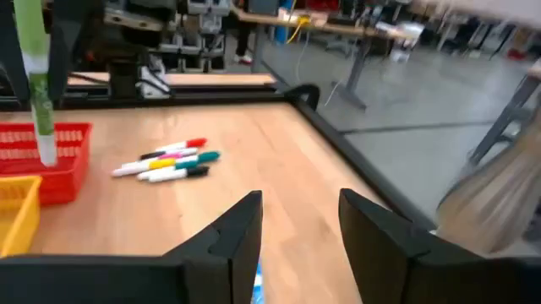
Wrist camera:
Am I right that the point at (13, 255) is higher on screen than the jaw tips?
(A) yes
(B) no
B
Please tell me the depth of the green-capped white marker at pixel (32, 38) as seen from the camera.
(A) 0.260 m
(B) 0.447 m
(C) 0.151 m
C
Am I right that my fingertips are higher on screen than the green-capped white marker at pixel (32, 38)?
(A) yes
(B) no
B
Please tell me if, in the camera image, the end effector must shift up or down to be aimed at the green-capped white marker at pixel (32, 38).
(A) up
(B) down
A
